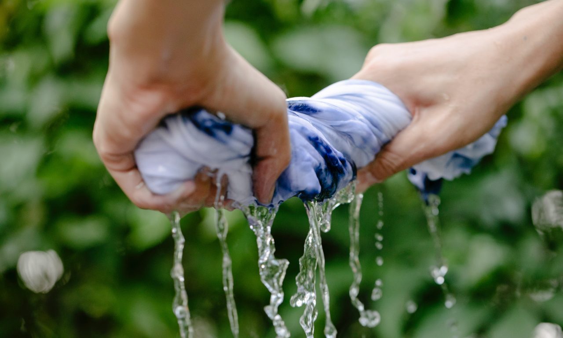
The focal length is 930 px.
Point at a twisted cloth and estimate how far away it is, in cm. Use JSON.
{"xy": [315, 144], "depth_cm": 61.4}
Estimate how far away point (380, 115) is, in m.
0.71
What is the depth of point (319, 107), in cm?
65.2
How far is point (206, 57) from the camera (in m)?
0.50
